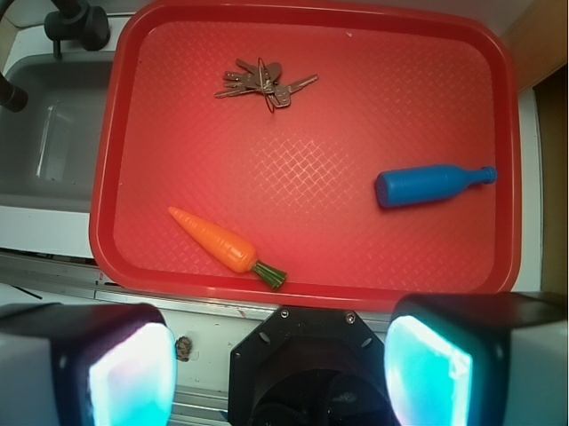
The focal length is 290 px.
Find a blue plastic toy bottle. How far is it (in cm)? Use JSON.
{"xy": [431, 185], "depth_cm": 25.7}
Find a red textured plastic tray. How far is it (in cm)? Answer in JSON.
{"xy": [293, 265], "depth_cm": 28.6}
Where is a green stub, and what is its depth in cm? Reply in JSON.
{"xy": [270, 275], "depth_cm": 27.2}
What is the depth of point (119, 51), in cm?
29.9
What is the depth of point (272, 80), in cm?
29.7
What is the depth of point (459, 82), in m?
0.29
